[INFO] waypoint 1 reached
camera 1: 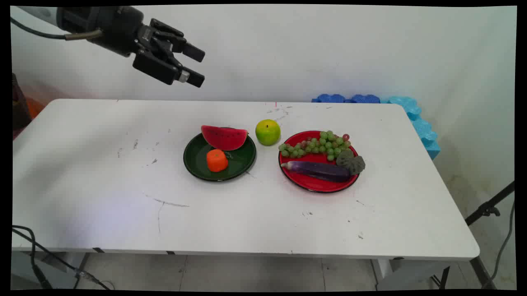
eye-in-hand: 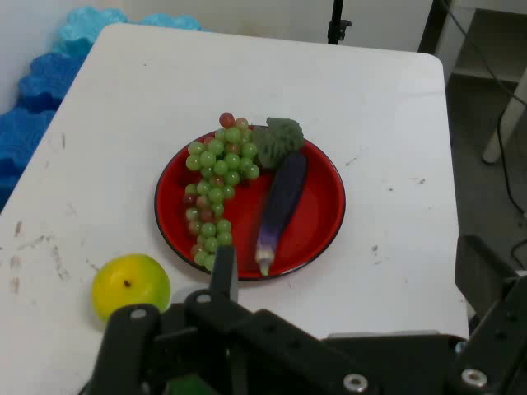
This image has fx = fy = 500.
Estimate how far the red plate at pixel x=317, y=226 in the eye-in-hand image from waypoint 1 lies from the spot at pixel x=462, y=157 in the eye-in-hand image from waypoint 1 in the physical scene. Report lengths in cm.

about 112 cm

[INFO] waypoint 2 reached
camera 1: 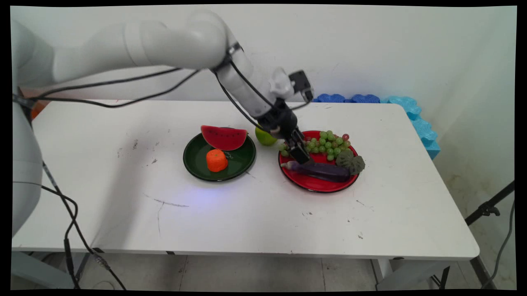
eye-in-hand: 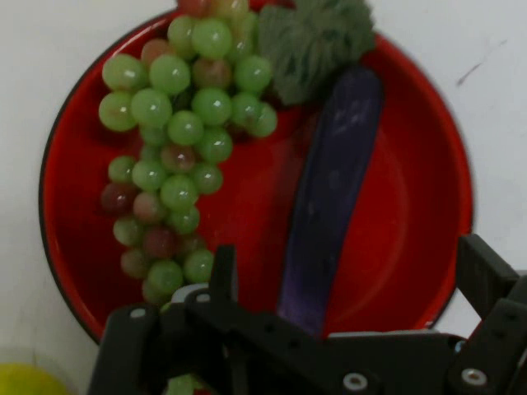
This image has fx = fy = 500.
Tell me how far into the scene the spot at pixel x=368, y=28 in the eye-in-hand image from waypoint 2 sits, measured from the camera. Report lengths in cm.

about 29 cm

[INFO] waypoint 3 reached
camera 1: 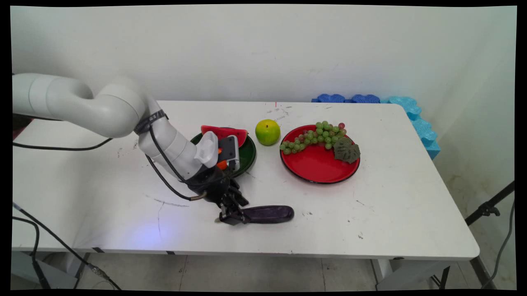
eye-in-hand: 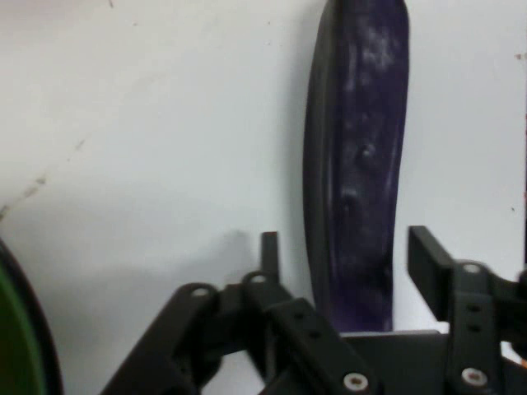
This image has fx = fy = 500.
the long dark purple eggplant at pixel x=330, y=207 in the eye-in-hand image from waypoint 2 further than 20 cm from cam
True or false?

true

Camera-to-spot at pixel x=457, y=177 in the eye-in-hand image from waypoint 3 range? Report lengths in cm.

about 25 cm

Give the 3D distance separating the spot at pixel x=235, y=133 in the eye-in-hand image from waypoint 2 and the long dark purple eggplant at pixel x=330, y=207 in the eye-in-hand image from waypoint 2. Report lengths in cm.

about 8 cm

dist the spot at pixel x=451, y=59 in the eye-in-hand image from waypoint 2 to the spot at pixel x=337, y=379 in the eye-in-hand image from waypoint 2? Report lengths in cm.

about 32 cm

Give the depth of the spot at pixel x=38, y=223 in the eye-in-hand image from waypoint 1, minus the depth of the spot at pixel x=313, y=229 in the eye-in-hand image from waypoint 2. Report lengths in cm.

39 cm

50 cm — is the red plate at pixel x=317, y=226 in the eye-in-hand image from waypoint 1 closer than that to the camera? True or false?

false

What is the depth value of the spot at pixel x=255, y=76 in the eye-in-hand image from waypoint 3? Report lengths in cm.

about 24 cm

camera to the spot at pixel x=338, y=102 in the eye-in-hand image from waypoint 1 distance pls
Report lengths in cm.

about 81 cm

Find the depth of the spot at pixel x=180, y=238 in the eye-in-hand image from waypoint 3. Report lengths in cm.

about 22 cm

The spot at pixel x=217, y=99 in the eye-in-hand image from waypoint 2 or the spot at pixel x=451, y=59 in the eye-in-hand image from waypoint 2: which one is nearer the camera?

the spot at pixel x=217, y=99 in the eye-in-hand image from waypoint 2

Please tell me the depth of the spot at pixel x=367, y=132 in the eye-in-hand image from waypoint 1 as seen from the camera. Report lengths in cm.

about 77 cm

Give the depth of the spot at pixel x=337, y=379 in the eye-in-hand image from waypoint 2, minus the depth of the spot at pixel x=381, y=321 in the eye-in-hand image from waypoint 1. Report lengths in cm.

-48 cm

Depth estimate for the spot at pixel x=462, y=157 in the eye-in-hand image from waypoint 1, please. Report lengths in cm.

about 160 cm

